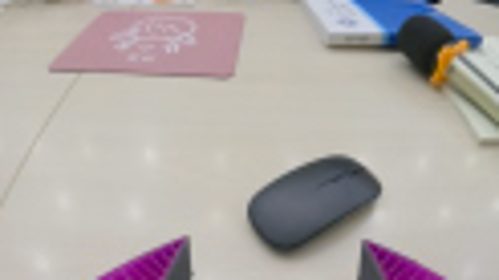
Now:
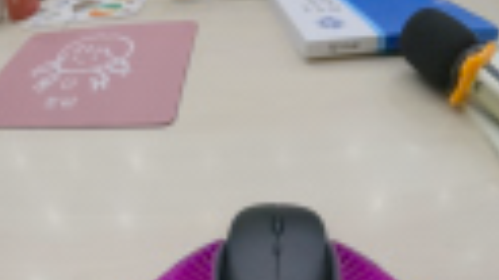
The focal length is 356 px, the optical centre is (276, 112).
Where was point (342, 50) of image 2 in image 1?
[355, 41]
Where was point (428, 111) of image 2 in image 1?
[414, 88]
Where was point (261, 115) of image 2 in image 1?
[294, 77]
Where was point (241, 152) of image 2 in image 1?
[281, 96]
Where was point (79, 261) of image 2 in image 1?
[166, 150]
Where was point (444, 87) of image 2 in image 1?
[427, 71]
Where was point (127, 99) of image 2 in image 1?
[196, 60]
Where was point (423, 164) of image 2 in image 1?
[406, 116]
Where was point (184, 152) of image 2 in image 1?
[241, 94]
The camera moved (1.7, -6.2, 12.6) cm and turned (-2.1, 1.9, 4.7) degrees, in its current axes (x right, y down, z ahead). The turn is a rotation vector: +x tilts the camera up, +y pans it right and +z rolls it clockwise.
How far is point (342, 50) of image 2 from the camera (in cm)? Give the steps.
In image 1: (355, 41)
Lens distortion: small
Without the rotation = (355, 41) rotated by (2.1, -1.9, -4.7) degrees = (337, 22)
Parallax in y = 22 - 50 = -28 px
Pixels from centre = 22 - 112 = -90 px
Depth = (focal length * move down - pixels from centre * move ahead) / parallax = (356 * (-6.2) - (-90) * 12.6) / (-28) = (-2207.2 - (-1134)) / (-28) = -1073.2 / (-28) = 38.3 cm
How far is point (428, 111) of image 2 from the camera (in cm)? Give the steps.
In image 1: (414, 88)
Lens distortion: too large to triangulate
Depth by eye: about 31.9 cm
